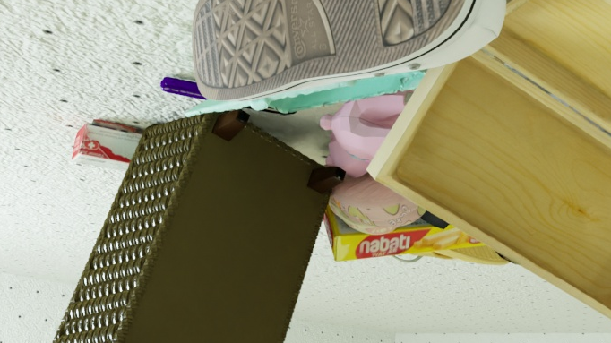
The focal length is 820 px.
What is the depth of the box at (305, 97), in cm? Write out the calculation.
Edges: (187, 115), (418, 83)
Physical span across the view ~ 19.8 cm
Apparent span = sqrt((418 - 187)**2 + (115 - 83)**2) = 233 px
Distance from the camera = focal length * physical span / apparent span = 820 * 19.8 / 233 = 69.7 cm
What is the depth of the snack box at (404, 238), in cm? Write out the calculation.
Edges: (329, 242), (480, 242)
Physical span across the view ~ 18.0 cm
Apparent span = 480 - 329 = 151 px
Distance from the camera = focal length * physical span / apparent span = 820 * 18.0 / 151 = 97.7 cm
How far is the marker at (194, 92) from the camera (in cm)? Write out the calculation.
Edges: (160, 84), (293, 112)
Physical span across the view ~ 13.2 cm
Apparent span = sqrt((293 - 160)**2 + (112 - 84)**2) = 136 px
Distance from the camera = focal length * physical span / apparent span = 820 * 13.2 / 136 = 79.6 cm
